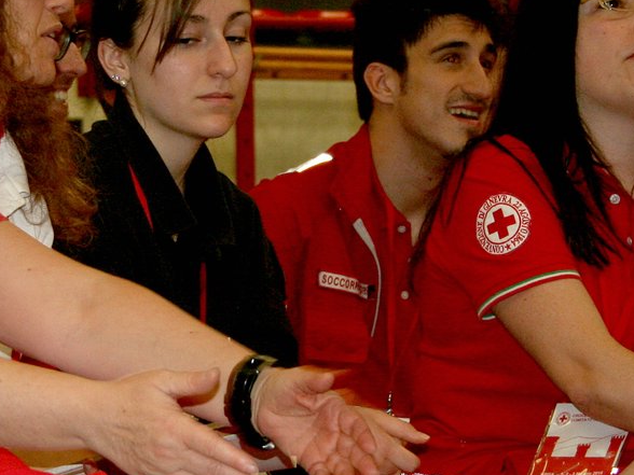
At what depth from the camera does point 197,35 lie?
293 centimetres

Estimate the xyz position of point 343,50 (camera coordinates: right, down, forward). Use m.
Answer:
(0.11, -0.83, 6.46)

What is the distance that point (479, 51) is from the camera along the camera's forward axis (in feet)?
12.2

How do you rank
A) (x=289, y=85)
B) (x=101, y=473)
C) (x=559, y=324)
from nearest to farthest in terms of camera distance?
(x=101, y=473) < (x=559, y=324) < (x=289, y=85)

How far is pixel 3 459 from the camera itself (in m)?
1.67

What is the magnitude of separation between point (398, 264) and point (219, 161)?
2.53m

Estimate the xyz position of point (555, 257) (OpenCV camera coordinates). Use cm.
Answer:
(41, 4, 258)

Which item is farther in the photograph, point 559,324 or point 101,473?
point 559,324

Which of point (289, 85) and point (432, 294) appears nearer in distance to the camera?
point (432, 294)

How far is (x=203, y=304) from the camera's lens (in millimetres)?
2789

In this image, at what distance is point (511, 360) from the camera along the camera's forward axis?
106 inches

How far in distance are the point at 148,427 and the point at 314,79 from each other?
16.8 feet

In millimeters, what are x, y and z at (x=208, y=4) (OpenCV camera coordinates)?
(-220, -472, 2942)

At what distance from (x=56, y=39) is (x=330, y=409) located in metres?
1.31

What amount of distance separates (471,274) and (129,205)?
26.1 inches

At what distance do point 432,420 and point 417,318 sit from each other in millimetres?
244

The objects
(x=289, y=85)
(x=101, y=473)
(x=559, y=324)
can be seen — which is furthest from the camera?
(x=289, y=85)

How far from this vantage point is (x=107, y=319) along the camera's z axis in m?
1.95

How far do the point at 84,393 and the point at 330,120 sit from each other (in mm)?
4813

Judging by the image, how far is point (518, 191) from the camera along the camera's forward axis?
104 inches

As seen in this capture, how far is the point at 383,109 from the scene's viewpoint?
371 centimetres

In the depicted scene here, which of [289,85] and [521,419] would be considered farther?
[289,85]

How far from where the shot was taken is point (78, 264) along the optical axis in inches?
80.1
